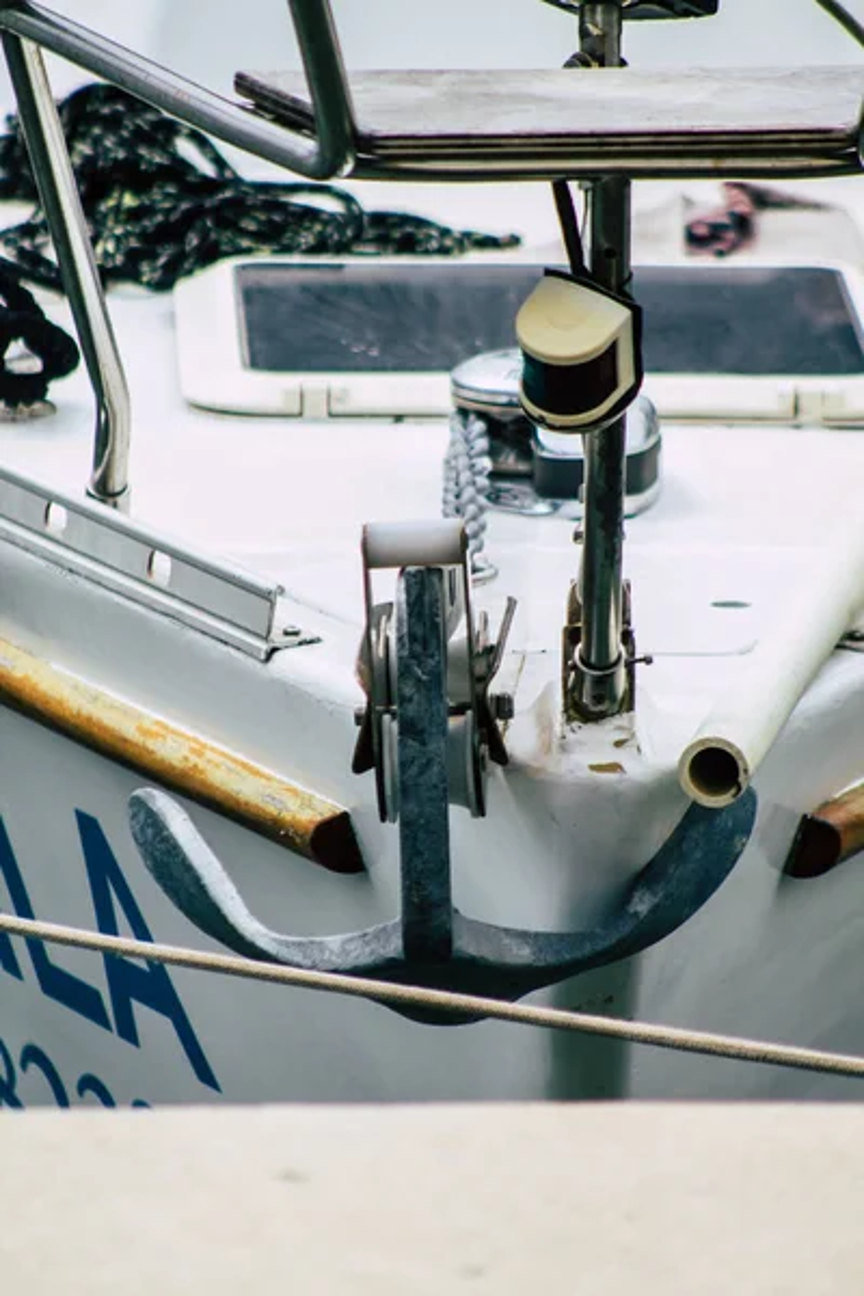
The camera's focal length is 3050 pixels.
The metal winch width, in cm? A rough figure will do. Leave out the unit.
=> 16
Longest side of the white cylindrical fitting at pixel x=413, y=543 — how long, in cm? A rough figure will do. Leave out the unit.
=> 6
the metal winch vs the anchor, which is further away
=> metal winch
